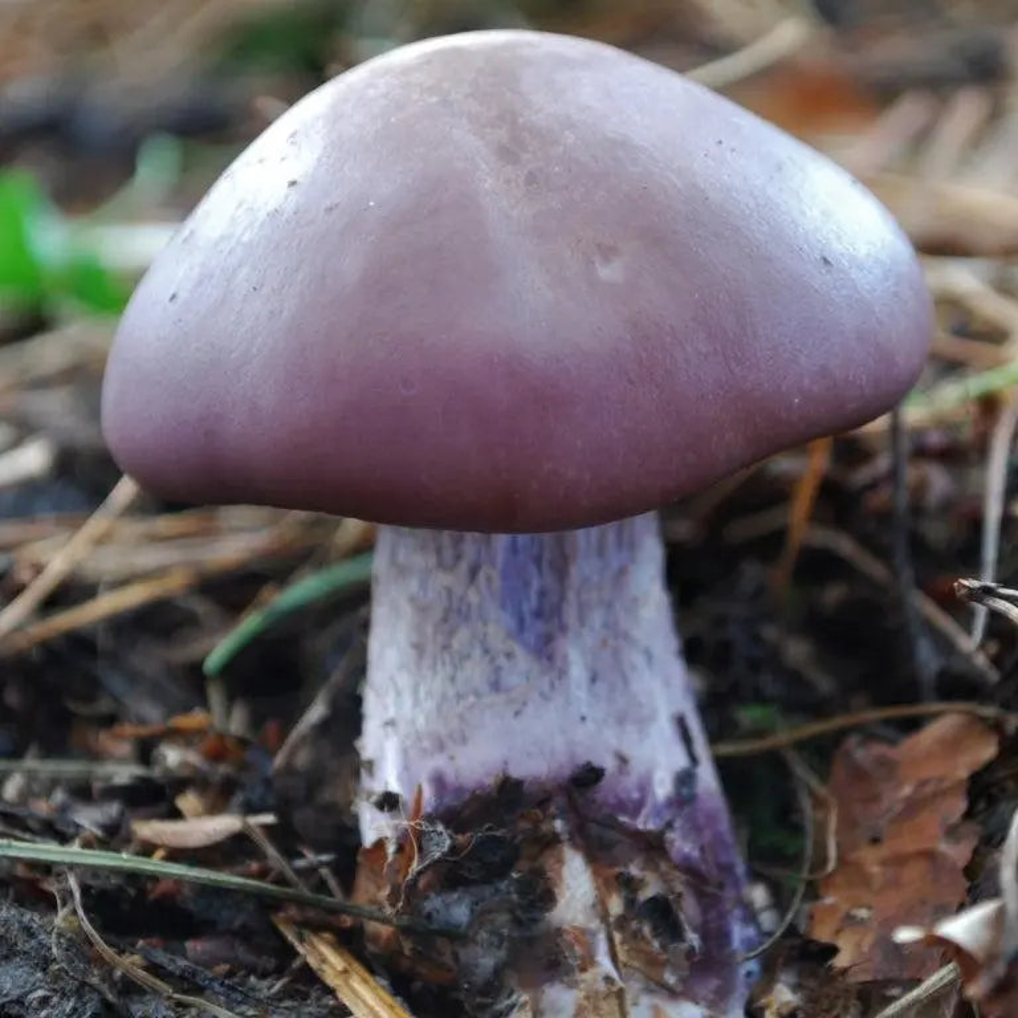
The real width of the mushroom located at [521, 461] is roughly 3.0 inches.
Edge to edge, the mushroom stem located at [556, 757] spans 1.2 inches.
In reality, the blade of grass located at [289, 606] is 0.1 inches wide.
Tip to tip, the mushroom stem located at [556, 757] measures about 1.8 inches.
